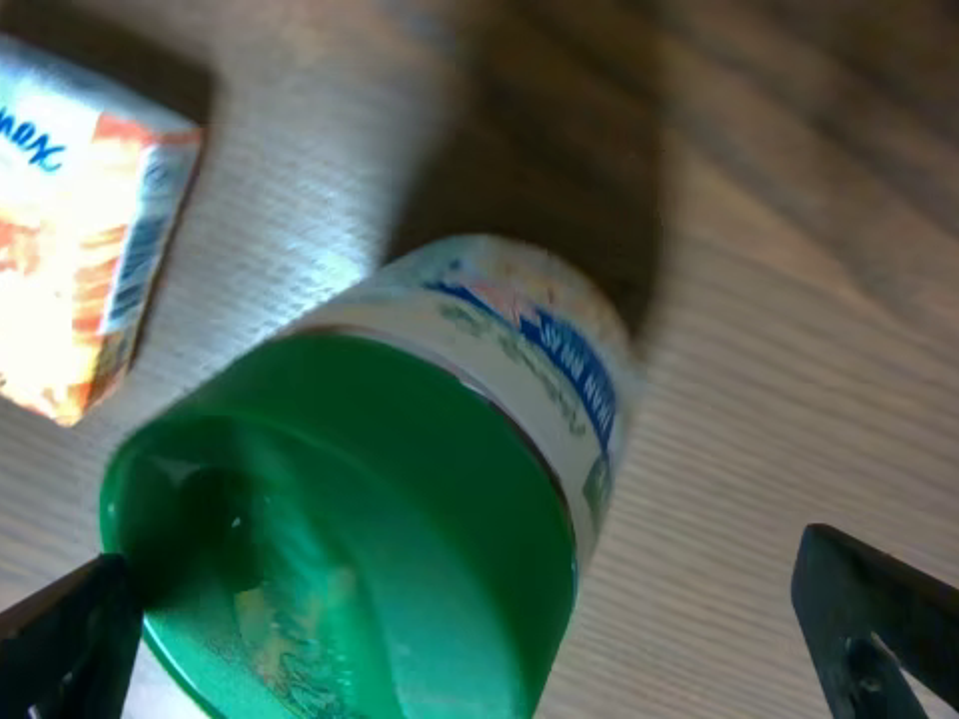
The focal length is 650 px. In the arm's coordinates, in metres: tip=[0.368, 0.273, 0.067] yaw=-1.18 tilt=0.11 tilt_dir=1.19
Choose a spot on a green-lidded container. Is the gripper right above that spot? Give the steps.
Green-lidded container: pixel (356, 502)
Spot straight below the gripper: (448, 594)
Offset right in the picture ≈ -0.009 m
Offset up in the picture ≈ 0.022 m
Picture right, in the arm's axes = (cos(yaw), sin(yaw)) = (cos(-1.18), sin(-1.18)) = (0.381, -0.925)
Picture up, in the arm's axes = (-sin(yaw), cos(yaw)) = (0.925, 0.381)
Move = offset right * picture right + offset up * picture up = -0.009 * (0.381, -0.925) + 0.022 * (0.925, 0.381) = (0.017, 0.017) m
New position = tip + move = (0.368, 0.273) + (0.017, 0.017) = (0.385, 0.290) m
Length of the move = sqrt(0.017^2 + 0.017^2) = 0.024 m
Lined up (within 0.02 m)? 0.024 >= 0.02, so no
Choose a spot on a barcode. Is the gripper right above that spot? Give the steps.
Barcode: pixel (146, 230)
Spot straight below the gripper: (448, 594)
Offset right in the picture ≈ -0.071 m
Offset up in the picture ≈ 0.042 m
Picture right, in the arm's axes = (cos(yaw), sin(yaw)) = (cos(-1.18), sin(-1.18)) = (0.381, -0.925)
Picture up, in the arm's axes = (-sin(yaw), cos(yaw)) = (0.925, 0.381)
Move = offset right * picture right + offset up * picture up = -0.071 * (0.381, -0.925) + 0.042 * (0.925, 0.381) = (0.012, 0.082) m
New position = tip + move = (0.368, 0.273) + (0.012, 0.082) = (0.380, 0.355) m
Length of the move = sqrt(0.012^2 + 0.082^2) = 0.083 m
Lined up (within 0.02 m)? 0.083 >= 0.02, so no
